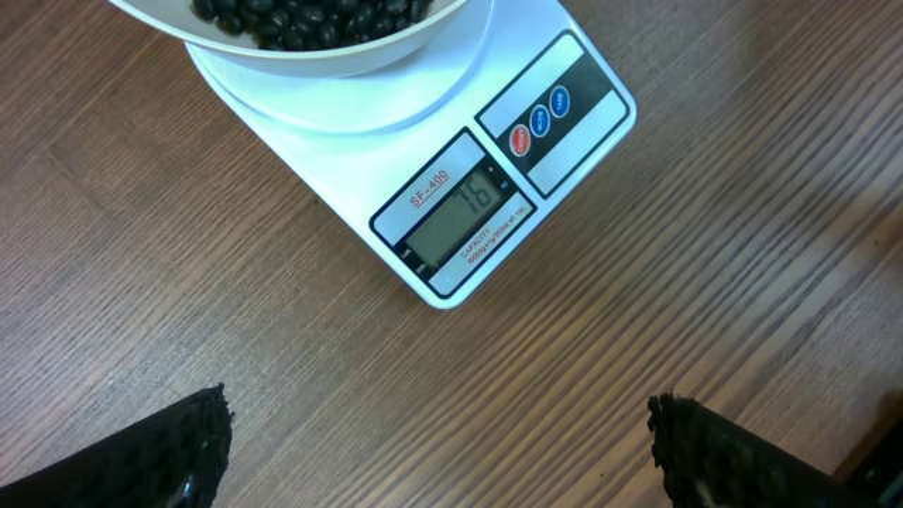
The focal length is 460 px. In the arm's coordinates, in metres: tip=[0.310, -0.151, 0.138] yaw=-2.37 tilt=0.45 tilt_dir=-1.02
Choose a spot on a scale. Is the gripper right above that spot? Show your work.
Scale: pixel (443, 146)
Going straight down, the gripper lands at: (421, 313)
Offset right in the image ~ 0.009 m
Offset up in the image ~ 0.084 m
Image right, in the arm's axes = (cos(yaw), sin(yaw)) = (cos(-2.37), sin(-2.37)) = (-0.717, -0.697)
Image up, in the arm's axes = (-sin(yaw), cos(yaw)) = (0.697, -0.717)
Move = offset right * image right + offset up * image up = 0.009 * (-0.717, -0.697) + 0.084 * (0.697, -0.717) = (0.052, -0.067) m
New position = tip + move = (0.310, -0.151) + (0.052, -0.067) = (0.362, -0.218) m
Length of the move = sqrt(0.052**2 + (-0.067)**2) = 0.085 m
Lined up (within 0.02 m)? 0.085 >= 0.02, so no
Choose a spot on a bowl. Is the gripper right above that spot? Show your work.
Bowl: pixel (230, 48)
Going straight down, the gripper lands at: (421, 313)
Offset right in the image ~ -0.059 m
Offset up in the image ~ 0.091 m
Image right, in the arm's axes = (cos(yaw), sin(yaw)) = (cos(-2.37), sin(-2.37)) = (-0.717, -0.697)
Image up, in the arm's axes = (-sin(yaw), cos(yaw)) = (0.697, -0.717)
Move = offset right * image right + offset up * image up = -0.059 * (-0.717, -0.697) + 0.091 * (0.697, -0.717) = (0.106, -0.024) m
New position = tip + move = (0.310, -0.151) + (0.106, -0.024) = (0.416, -0.175) m
Length of the move = sqrt(0.106**2 + (-0.024)**2) = 0.109 m
Lined up (within 0.02 m)? 0.109 >= 0.02, so no
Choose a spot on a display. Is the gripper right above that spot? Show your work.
Display: pixel (474, 198)
Going straight down, the gripper lands at: (421, 313)
Offset right in the image ~ 0.025 m
Offset up in the image ~ 0.060 m
Image right, in the arm's axes = (cos(yaw), sin(yaw)) = (cos(-2.37), sin(-2.37)) = (-0.717, -0.697)
Image up, in the arm's axes = (-sin(yaw), cos(yaw)) = (0.697, -0.717)
Move = offset right * image right + offset up * image up = 0.025 * (-0.717, -0.697) + 0.060 * (0.697, -0.717) = (0.024, -0.060) m
New position = tip + move = (0.310, -0.151) + (0.024, -0.060) = (0.334, -0.211) m
Length of the move = sqrt(0.024**2 + (-0.060)**2) = 0.065 m
Lined up (within 0.02 m)? 0.065 >= 0.02, so no
